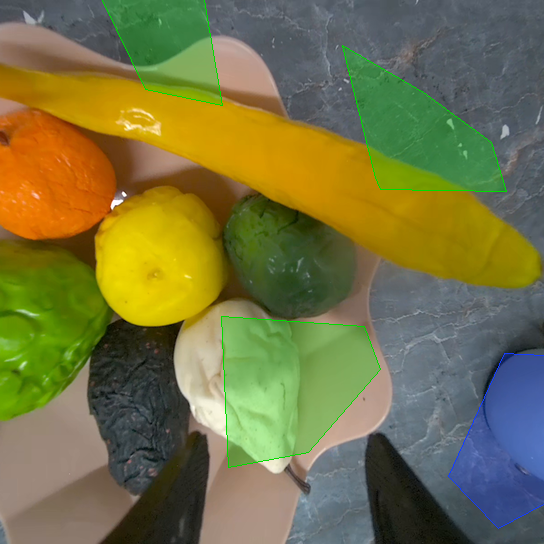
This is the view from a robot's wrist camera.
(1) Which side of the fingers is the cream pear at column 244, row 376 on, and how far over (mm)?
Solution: 19 to the left
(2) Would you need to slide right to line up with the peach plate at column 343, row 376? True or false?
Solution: true
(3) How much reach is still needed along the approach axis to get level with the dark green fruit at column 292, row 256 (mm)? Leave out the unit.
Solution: 58
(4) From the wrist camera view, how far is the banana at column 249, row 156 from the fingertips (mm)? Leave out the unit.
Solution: 100
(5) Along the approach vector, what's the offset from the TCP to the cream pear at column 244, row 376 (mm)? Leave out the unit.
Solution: 42
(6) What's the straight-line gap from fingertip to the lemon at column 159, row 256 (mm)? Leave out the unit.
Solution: 91
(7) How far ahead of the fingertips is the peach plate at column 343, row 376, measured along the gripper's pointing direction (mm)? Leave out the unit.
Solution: 68
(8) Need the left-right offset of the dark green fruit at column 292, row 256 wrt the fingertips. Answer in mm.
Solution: 3 to the right
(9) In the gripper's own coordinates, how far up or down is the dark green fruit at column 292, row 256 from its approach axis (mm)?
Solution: 34 up
